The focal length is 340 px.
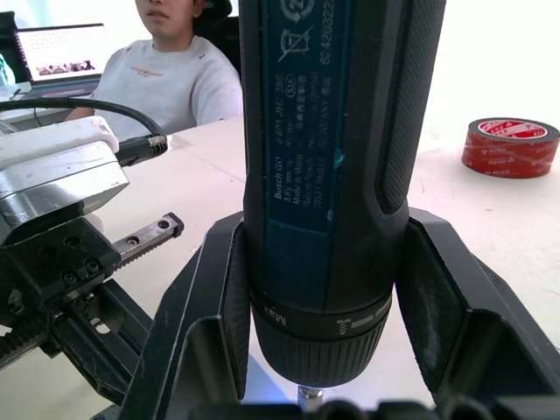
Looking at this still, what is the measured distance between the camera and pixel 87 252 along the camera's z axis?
138 mm

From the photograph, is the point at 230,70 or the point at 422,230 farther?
the point at 230,70

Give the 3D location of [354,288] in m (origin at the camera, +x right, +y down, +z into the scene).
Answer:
(0.016, 0.017, 0.073)

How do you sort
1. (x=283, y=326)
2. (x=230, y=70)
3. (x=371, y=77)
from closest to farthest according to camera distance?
(x=371, y=77) → (x=283, y=326) → (x=230, y=70)

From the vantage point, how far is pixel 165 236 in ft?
0.586

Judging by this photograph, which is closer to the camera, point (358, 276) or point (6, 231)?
point (358, 276)

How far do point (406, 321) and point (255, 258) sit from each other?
38mm

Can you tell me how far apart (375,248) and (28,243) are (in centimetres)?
12.7

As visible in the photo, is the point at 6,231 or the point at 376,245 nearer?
the point at 376,245

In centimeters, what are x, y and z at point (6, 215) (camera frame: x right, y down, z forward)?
(-8.0, 0.2, 9.8)

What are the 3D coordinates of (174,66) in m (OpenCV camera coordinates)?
(-0.282, -0.374, 0.898)

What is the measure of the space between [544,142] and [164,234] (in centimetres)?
46.7

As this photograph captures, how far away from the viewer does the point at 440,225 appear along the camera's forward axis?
0.245 ft

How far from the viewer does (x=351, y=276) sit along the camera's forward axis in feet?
0.235

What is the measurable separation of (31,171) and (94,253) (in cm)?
5.1

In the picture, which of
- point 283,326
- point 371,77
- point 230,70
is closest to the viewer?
point 371,77

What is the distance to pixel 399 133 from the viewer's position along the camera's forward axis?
61mm

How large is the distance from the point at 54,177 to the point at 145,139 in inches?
1.98

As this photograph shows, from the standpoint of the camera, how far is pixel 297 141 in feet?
0.202

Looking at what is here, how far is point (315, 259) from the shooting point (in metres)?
0.070

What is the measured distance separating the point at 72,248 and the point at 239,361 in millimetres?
102

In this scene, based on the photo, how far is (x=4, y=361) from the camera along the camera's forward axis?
126mm

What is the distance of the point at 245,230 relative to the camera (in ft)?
0.264
